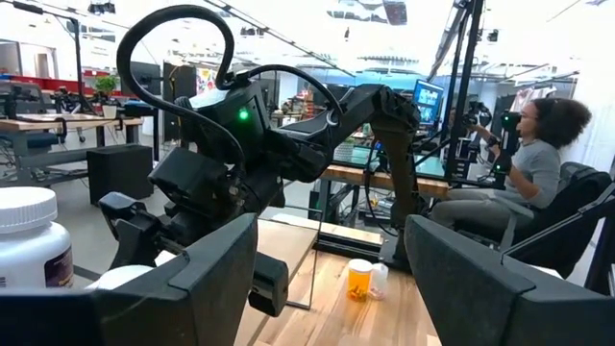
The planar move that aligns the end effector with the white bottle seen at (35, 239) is 9 inches left and 3 inches down.
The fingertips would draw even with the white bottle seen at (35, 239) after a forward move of 5 inches.
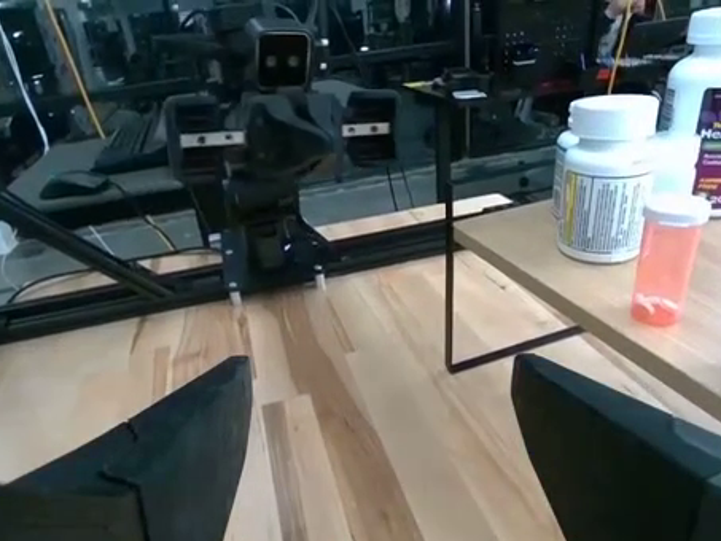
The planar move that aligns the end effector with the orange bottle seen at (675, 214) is 5 inches right and 0 inches up.
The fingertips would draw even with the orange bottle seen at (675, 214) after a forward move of 5 inches.
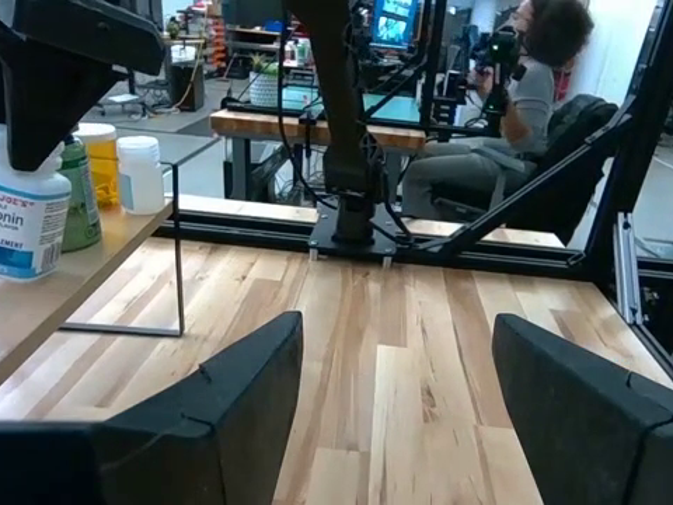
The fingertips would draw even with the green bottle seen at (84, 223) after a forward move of 8 inches.
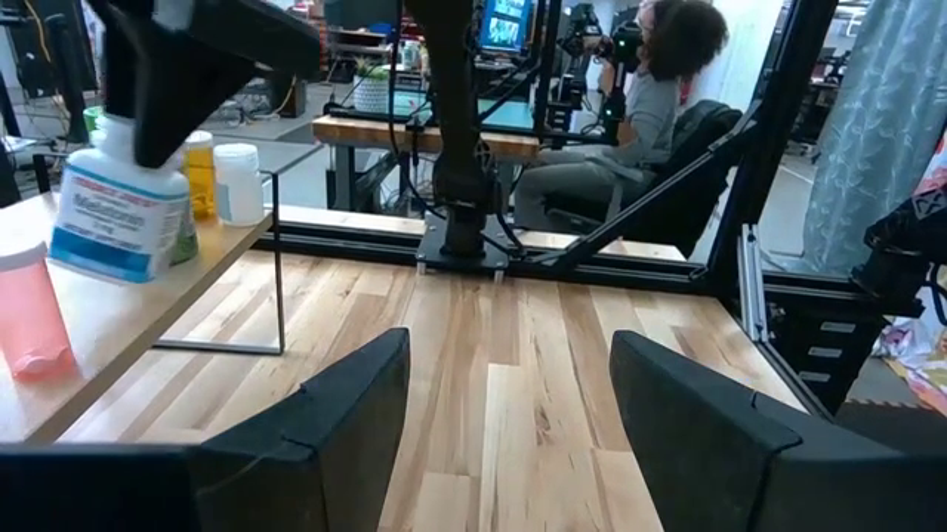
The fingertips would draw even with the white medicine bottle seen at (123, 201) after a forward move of 6 inches.
